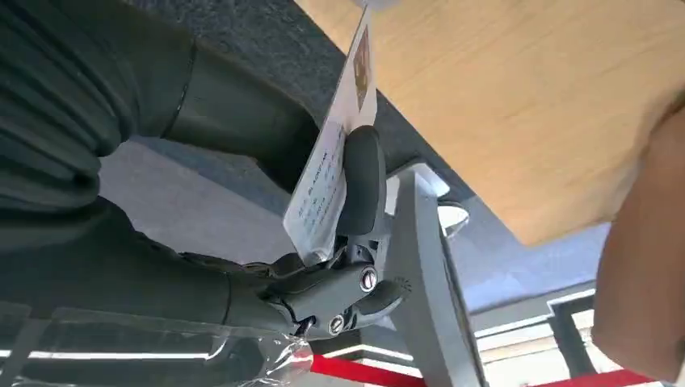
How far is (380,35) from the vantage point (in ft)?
0.825

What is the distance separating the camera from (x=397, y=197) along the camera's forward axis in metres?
1.397

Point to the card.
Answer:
[333,160]
